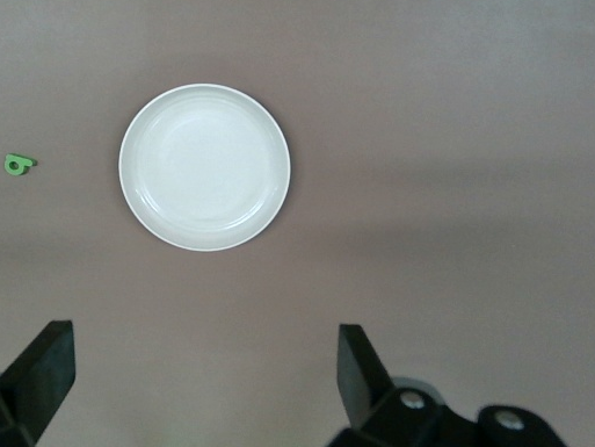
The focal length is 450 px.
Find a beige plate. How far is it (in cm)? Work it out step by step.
Location: (204, 167)
Edges: (118, 167), (290, 167)
Apparent size = 290 - 118 = 172 px
True size ≈ 19.9 cm
Depth = focal length * true size / apparent size = 450 * 19.9 / 172 = 52.1 cm
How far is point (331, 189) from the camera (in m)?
0.55
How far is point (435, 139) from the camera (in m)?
0.54
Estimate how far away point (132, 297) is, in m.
0.58
